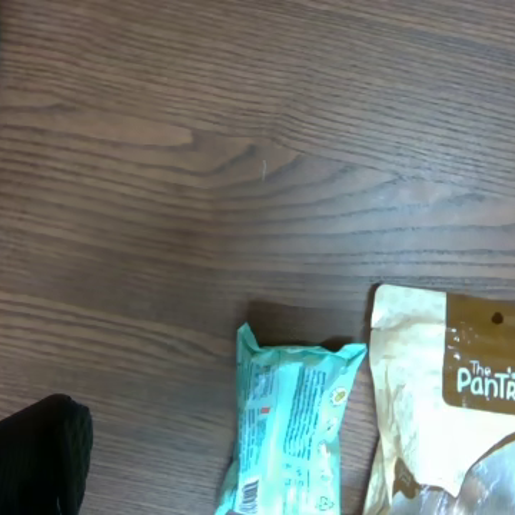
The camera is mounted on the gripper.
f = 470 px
Would shifting the gripper to the left, as the camera sees it, shrink its sideways misalignment with the PanTree pouch?
no
If this photo were cropped to just its left half, would most of the PanTree pouch survive the crop?
no
